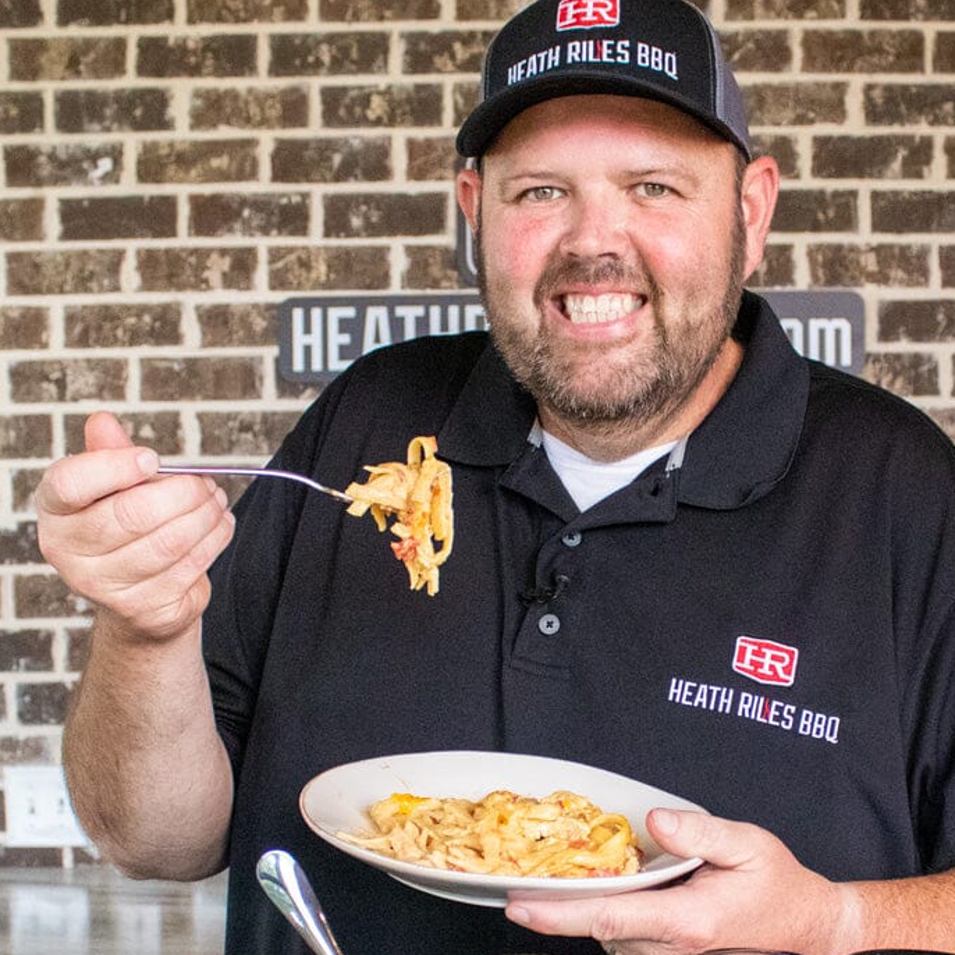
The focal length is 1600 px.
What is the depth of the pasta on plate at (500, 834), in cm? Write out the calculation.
Edges: (358, 840), (638, 840)
Actual size: about 23.8 cm
Size in pixels = 638 - 358 = 280 px
Depth = focal length * actual size / size in pixels = 1600 * 23.8 / 280 = 136.0 cm
